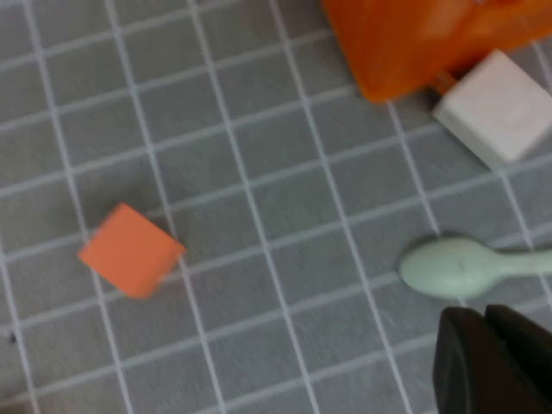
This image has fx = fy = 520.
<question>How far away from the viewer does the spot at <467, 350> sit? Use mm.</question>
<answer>90 mm from the camera.</answer>
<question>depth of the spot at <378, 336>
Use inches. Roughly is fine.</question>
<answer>Somewhere near 13 in.</answer>
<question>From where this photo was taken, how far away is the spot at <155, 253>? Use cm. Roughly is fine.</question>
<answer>Around 28 cm.</answer>
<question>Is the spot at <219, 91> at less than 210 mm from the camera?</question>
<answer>No</answer>
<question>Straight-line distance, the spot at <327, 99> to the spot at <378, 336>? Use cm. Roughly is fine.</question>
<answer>Approximately 16 cm.</answer>
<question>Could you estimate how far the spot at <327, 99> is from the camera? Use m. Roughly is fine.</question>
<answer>Its depth is about 0.35 m.</answer>
